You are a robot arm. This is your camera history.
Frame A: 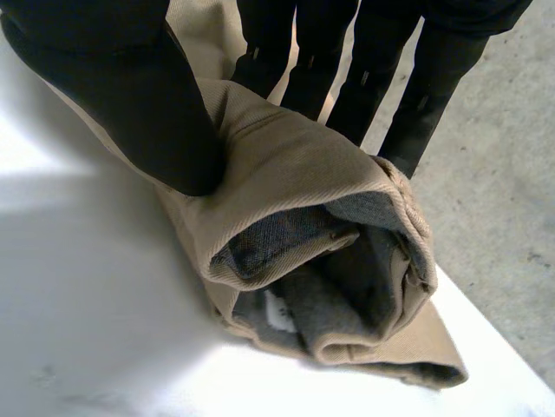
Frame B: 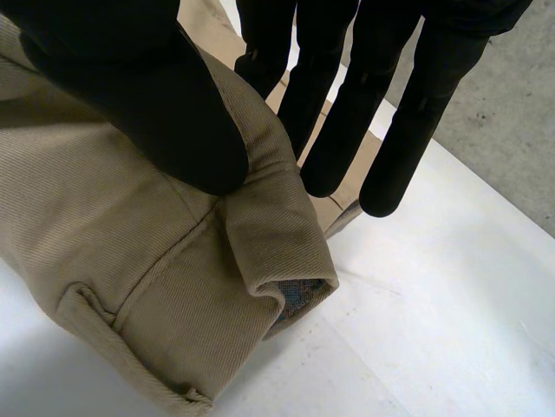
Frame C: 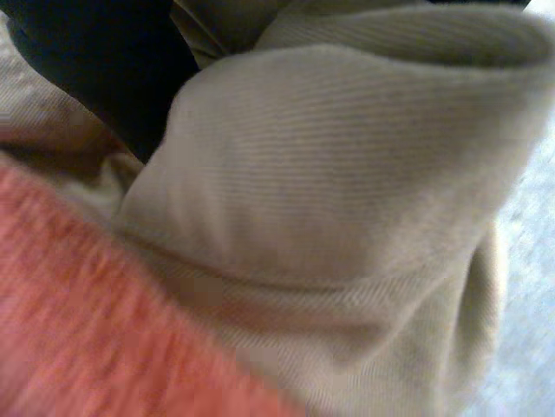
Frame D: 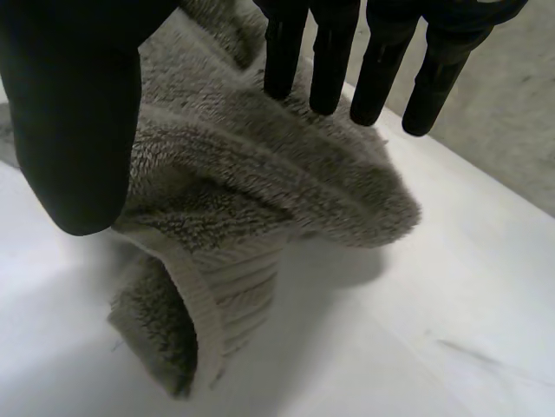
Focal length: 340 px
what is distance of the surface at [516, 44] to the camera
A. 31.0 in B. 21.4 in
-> B
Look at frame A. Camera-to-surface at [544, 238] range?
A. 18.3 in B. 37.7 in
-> A
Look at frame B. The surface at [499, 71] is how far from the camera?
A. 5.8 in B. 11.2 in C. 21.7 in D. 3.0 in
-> C
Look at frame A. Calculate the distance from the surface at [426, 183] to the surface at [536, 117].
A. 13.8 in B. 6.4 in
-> B
